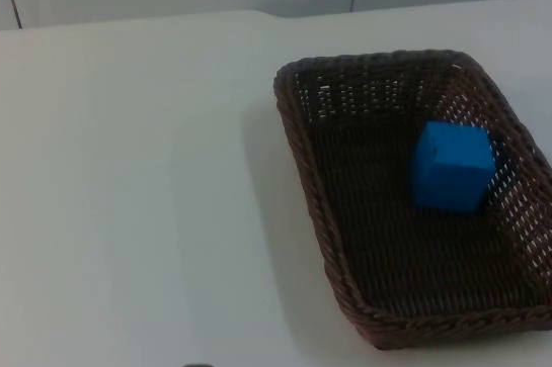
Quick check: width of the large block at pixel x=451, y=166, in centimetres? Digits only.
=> 6.8
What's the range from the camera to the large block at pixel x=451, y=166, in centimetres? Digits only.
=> 48.5
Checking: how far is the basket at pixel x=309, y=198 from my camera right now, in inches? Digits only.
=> 18.0
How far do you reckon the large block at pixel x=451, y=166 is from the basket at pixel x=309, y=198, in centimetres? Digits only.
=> 12.0
